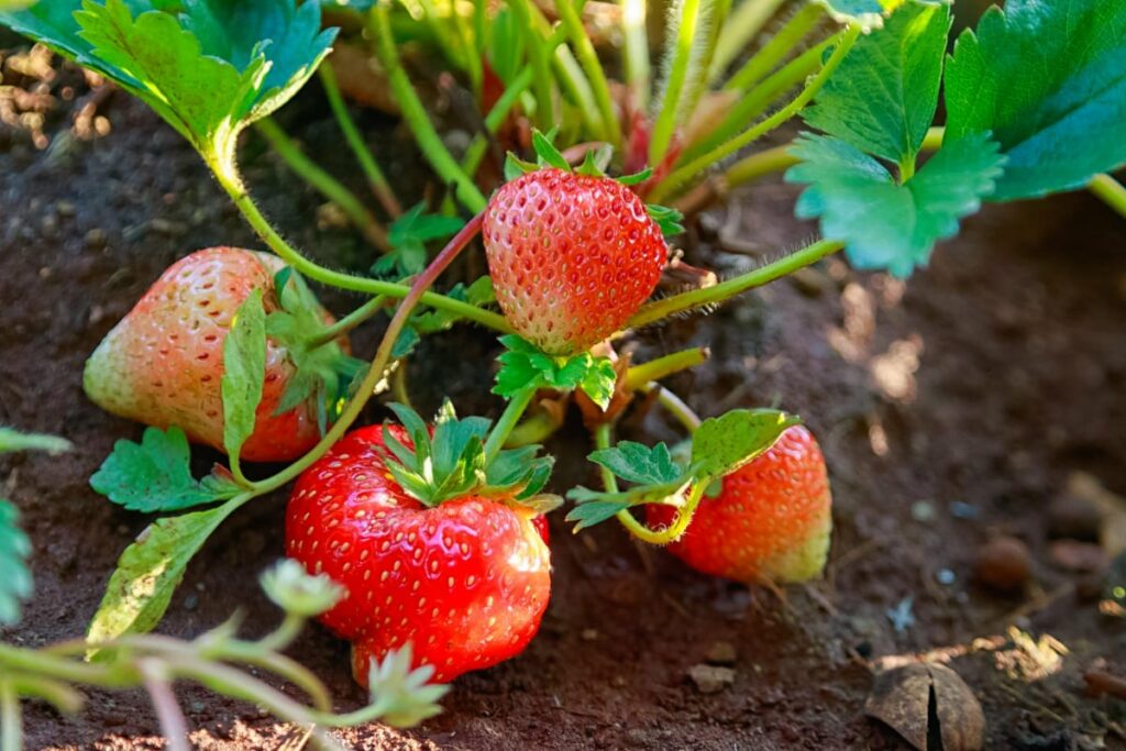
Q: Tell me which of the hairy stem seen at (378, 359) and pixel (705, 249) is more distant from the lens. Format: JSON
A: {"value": "pixel (705, 249)"}
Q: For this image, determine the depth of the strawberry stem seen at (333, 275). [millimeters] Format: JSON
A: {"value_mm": 288}
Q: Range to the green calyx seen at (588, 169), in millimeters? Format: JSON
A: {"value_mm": 278}
